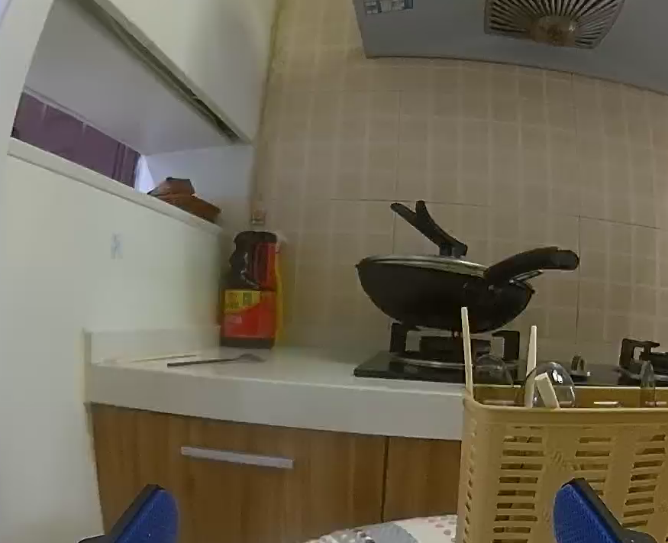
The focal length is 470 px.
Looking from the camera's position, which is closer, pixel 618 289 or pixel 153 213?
pixel 153 213

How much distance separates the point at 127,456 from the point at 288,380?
247 mm

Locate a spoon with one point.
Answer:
(216,360)

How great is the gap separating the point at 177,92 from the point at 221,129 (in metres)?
0.206

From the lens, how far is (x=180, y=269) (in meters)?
0.825

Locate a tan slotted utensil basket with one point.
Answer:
(592, 439)

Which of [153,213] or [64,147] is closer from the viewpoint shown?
[153,213]

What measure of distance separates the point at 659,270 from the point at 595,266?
0.614 ft

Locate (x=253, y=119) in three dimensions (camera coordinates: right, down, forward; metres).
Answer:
(-0.203, -0.389, 1.140)

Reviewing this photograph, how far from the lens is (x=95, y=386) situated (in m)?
0.544

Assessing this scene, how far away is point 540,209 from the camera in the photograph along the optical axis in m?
1.037

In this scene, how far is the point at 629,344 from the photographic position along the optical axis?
724mm

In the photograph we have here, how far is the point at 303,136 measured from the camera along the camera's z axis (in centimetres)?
115.7

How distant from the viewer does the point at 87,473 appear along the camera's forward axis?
526 millimetres

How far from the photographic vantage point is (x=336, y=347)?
3.496ft

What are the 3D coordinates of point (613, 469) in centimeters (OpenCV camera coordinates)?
(16.3, 10.9, 22.0)

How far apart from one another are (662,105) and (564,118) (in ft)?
1.052

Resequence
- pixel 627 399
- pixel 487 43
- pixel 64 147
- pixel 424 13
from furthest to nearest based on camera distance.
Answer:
pixel 64 147
pixel 487 43
pixel 424 13
pixel 627 399

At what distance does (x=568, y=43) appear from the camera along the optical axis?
0.880 metres
